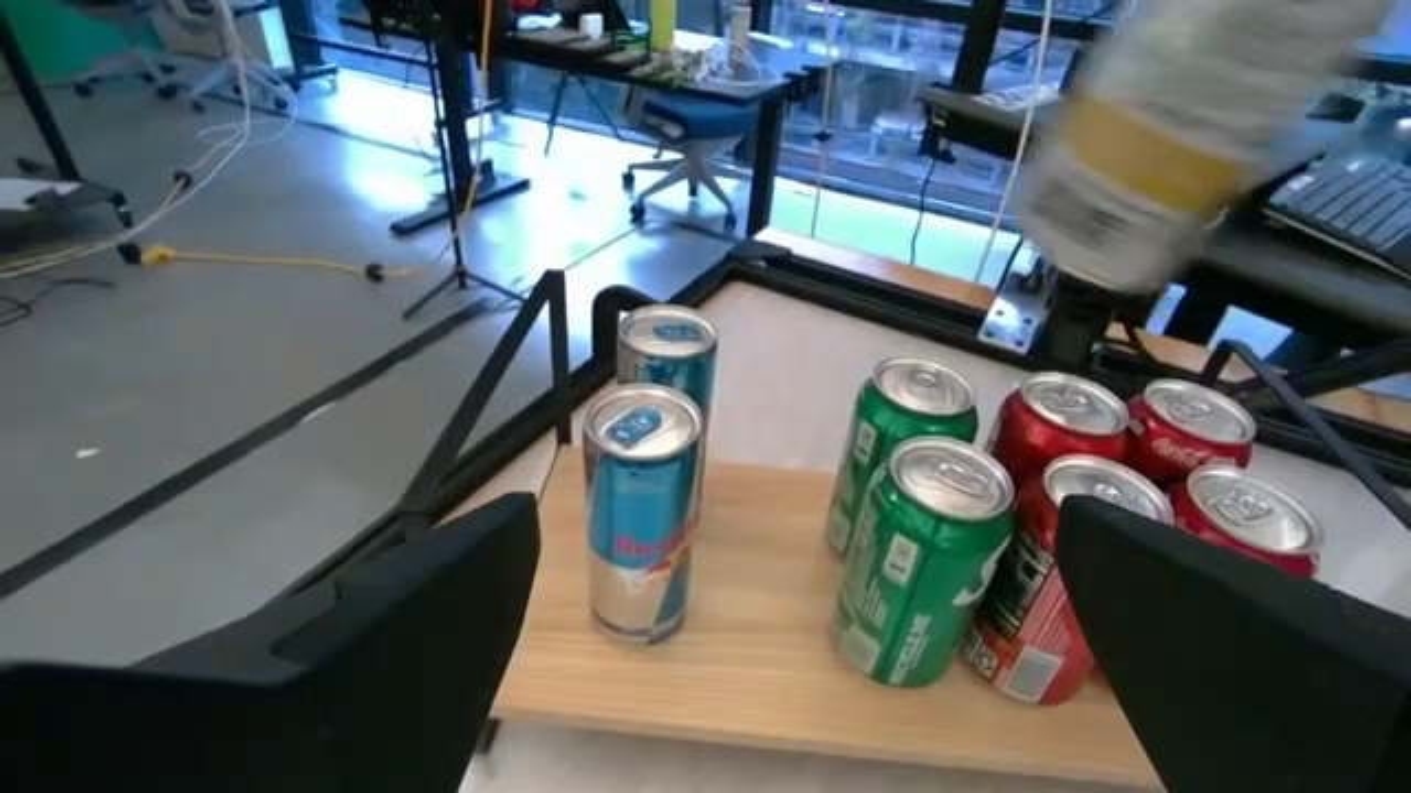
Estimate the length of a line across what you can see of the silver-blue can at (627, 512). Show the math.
Real size ≈ 4.6 cm
Endpoints: (587, 510), (690, 516)
Apparent size = √((690 − 587)² + (516 − 510)²) = 103 px
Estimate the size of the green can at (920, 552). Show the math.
Real size ≈ 12.4 cm
Endpoints: (864, 672), (971, 445)
Apparent size = √((971 − 864)² + (672 − 445)²) = 251 px
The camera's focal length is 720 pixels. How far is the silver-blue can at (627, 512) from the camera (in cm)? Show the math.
Depth = focal length × real size / apparent size = 720 × 4.6 / 103 = 32.2 cm
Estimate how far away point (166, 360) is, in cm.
207.2
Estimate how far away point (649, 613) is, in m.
0.354
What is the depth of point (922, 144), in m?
1.154
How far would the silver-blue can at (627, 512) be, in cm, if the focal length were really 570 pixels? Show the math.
Depth = focal length × real size / apparent size = 570 × 4.6 / 103 = 25.5 cm
